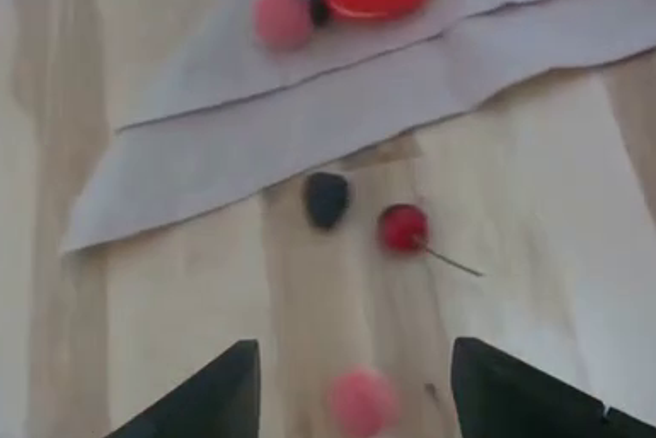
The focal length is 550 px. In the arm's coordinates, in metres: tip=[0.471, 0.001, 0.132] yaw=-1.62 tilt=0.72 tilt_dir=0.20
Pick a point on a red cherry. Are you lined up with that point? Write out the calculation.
Red cherry: pixel (402, 219)
Spot straight below the gripper: (396, 410)
Gap right in the picture ≈ 0.008 m
Gap up in the picture ≈ 0.082 m
Picture right, in the arm's axes = (cos(yaw), sin(yaw)) = (cos(-1.62), sin(-1.62)) = (-0.049, -0.999)
Picture up, in the arm's axes = (-sin(yaw), cos(yaw)) = (0.999, -0.049)
Move = gap right × picture right + gap up × picture up = 0.008 × (-0.049, -0.999) + 0.082 × (0.999, -0.049) = (0.082, -0.012) m
New position = tip + move = (0.471, 0.001) + (0.082, -0.012) = (0.553, -0.011) m
Distance to move = √(0.082² + (-0.012)²) = 0.083 m
Lined up (within 0.02 m)? 0.083 ≥ 0.02, so no
